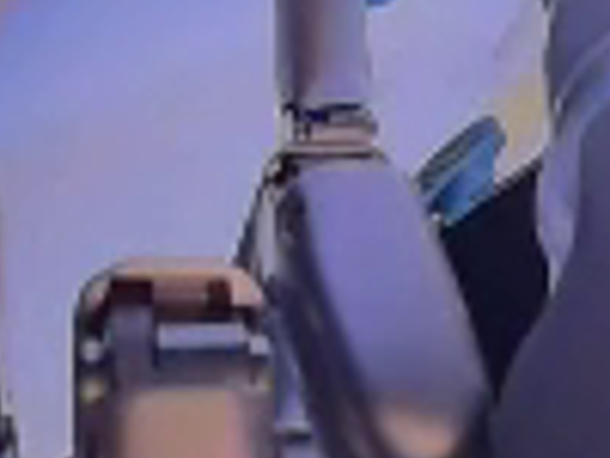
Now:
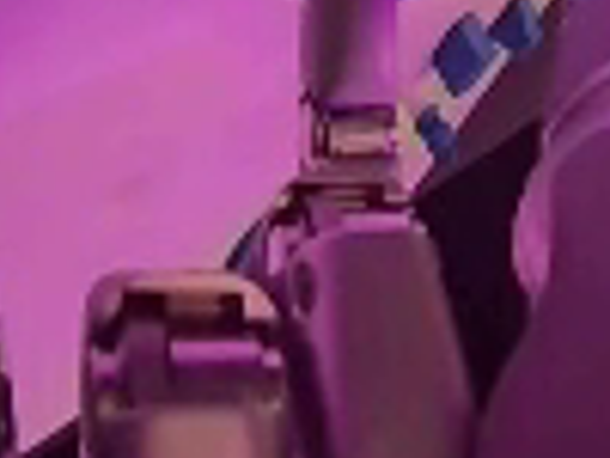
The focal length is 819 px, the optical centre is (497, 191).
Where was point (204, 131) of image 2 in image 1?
[423, 59]
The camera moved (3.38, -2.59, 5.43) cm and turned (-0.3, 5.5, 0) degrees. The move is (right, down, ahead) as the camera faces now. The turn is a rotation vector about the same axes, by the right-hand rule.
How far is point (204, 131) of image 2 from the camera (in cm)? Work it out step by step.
Match in image 1: (423, 59)
Lens distortion: too large to triangulate
Estimated depth ≈ 24.0 cm
